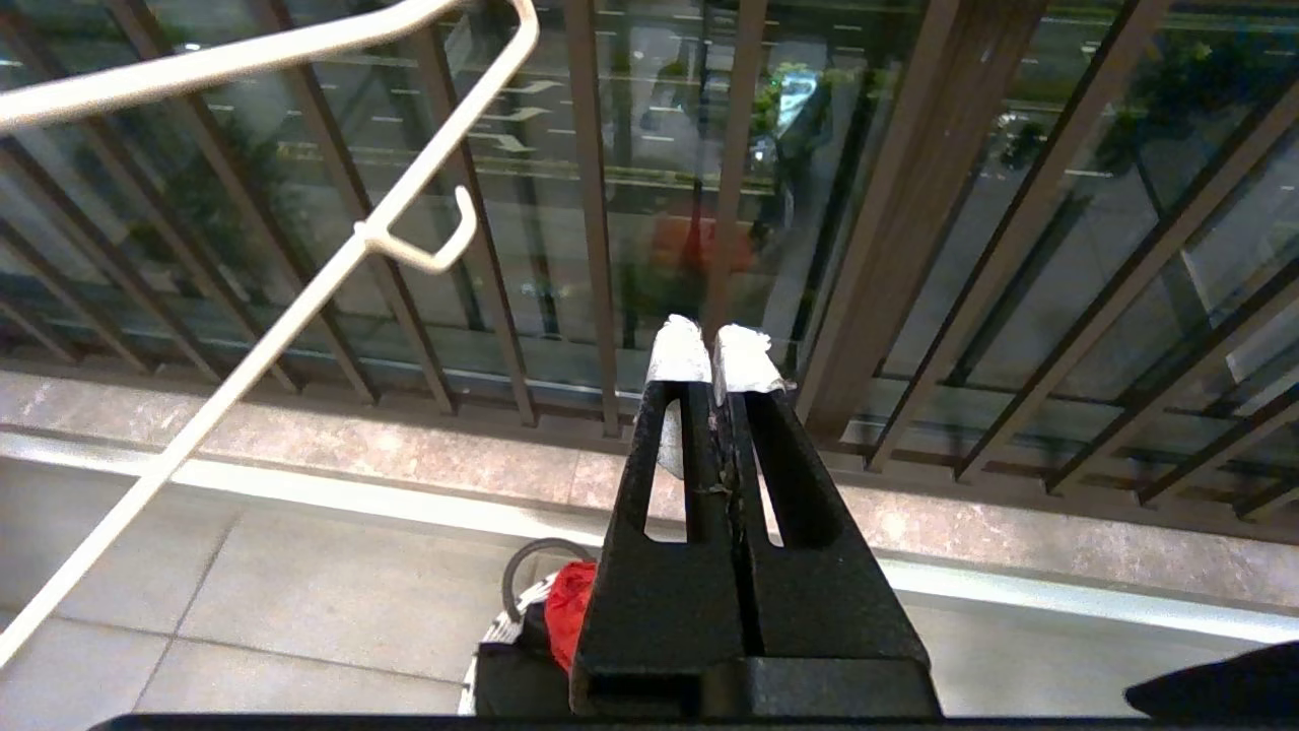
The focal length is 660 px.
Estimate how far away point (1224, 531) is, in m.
0.910
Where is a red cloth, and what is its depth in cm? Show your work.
Position in the image: (570, 592)
Edge pixels: (553, 655), (577, 562)
Size in the image = √((577 − 553)² + (655 − 562)²) = 96 px
Actual size ≈ 12.5 cm
Distance = focal length × actual size / size in the image = 660 × 12.5 / 96 = 85.9 cm
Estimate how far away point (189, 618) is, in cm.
117.3
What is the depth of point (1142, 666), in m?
1.080
